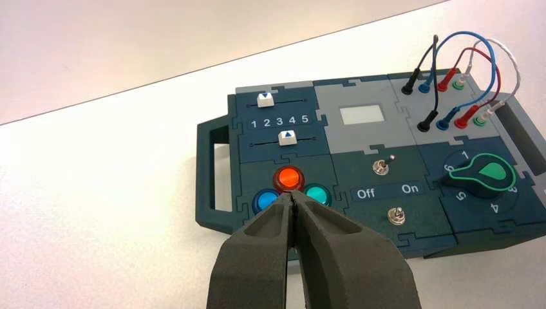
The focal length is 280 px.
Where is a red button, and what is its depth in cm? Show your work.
Location: (288, 179)
Edge pixels: (273, 180), (303, 177)
Apparent span = √((303 - 273)² + (180 - 177)²) = 30 px
True span ≈ 3.1 cm
Distance from the camera = focal length × true span / apparent span = 280 × 3.1 / 30 = 28.9 cm
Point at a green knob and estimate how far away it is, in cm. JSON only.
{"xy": [482, 175], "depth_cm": 26.9}
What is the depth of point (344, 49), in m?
0.51
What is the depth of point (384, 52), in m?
0.50
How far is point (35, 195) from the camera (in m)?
0.38
